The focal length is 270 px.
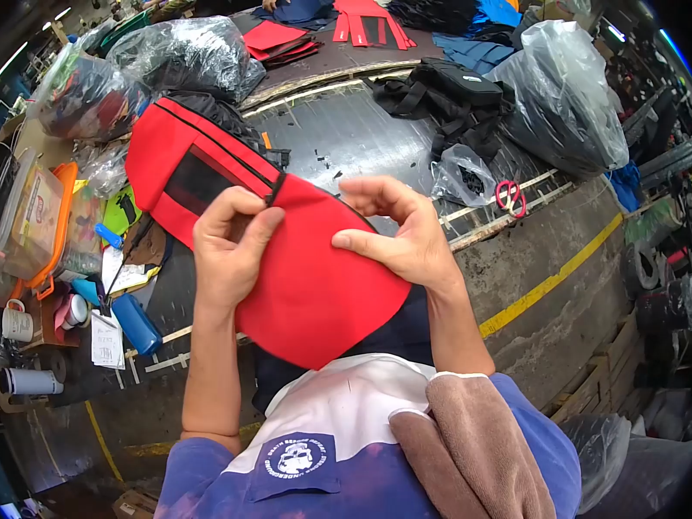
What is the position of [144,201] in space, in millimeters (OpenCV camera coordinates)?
(-426, -130, 433)

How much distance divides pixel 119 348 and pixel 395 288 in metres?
0.629

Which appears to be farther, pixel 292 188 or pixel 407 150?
pixel 407 150

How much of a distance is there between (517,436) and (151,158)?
2.345 feet

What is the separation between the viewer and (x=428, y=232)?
252 mm

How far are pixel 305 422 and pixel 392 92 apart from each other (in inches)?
30.80

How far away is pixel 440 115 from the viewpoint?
0.627 m

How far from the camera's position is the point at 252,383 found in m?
0.531

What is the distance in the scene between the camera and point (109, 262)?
0.488 metres

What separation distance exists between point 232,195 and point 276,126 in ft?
1.674

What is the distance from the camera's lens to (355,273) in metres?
0.290

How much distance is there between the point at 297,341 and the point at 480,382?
0.261 metres

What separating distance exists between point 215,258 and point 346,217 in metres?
0.134

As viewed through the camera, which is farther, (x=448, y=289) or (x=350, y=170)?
(x=350, y=170)

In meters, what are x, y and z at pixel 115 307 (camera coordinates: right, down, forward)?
(-0.513, 0.100, 0.415)

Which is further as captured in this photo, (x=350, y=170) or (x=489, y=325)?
(x=489, y=325)

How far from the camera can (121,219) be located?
516 millimetres

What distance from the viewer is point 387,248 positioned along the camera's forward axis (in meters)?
0.256

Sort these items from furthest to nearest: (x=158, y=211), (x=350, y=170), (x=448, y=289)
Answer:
1. (x=350, y=170)
2. (x=158, y=211)
3. (x=448, y=289)

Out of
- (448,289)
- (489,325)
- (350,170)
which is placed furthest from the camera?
(489,325)

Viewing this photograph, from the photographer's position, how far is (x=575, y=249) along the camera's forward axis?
4.615 ft

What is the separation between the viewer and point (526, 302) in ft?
4.163

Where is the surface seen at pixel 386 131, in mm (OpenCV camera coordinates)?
(110, -337, 636)
